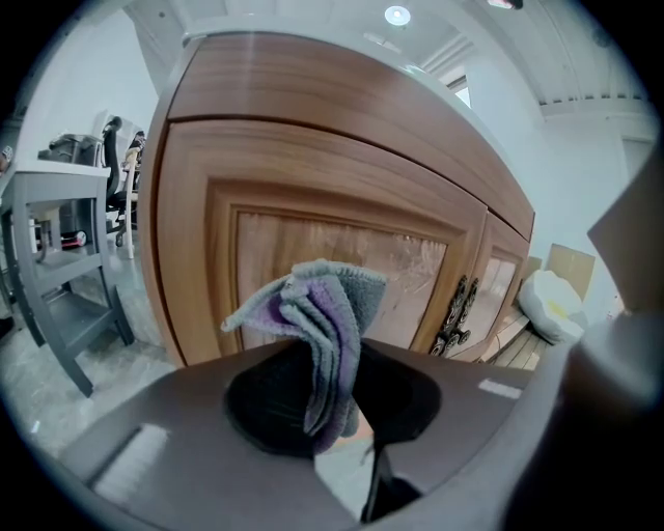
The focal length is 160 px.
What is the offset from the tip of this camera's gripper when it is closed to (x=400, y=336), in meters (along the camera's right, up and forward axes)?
(0.064, -0.025, 0.038)

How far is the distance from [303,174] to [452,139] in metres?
0.13

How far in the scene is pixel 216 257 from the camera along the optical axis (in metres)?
0.08

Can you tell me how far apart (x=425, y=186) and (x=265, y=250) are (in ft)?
0.39

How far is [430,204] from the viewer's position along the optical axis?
103 mm

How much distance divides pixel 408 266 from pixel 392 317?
5.1cm

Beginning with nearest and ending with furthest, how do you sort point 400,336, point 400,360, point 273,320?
point 400,360 → point 273,320 → point 400,336

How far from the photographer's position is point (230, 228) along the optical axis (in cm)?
7.8

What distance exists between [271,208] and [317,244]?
35 millimetres

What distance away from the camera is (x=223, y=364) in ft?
0.17

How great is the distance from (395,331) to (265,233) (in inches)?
5.73

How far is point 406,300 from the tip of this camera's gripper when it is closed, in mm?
67

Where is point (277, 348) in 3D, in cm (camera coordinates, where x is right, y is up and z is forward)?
(-2.9, -4.5, 7.3)

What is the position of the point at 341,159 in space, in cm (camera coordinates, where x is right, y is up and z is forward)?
(0.5, 5.9, 7.9)

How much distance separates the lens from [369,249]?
10.9cm

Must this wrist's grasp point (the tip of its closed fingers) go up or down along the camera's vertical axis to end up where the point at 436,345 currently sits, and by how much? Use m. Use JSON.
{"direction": "down", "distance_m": 0.049}

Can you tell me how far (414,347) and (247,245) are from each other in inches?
7.74

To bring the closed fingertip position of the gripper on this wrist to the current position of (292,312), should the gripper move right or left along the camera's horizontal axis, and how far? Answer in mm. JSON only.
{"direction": "left", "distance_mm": 29}

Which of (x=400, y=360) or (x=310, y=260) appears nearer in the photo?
(x=400, y=360)

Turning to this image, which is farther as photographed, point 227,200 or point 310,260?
point 310,260

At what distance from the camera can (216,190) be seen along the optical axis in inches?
2.68

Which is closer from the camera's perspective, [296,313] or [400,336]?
[296,313]

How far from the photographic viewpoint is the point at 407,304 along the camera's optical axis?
13.6cm

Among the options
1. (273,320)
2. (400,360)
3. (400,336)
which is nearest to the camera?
(400,360)

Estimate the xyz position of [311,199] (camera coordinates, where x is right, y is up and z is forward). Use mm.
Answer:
(-12, 36, 85)

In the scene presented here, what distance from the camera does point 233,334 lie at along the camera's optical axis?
3.82 inches

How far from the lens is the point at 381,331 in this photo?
5.41 inches
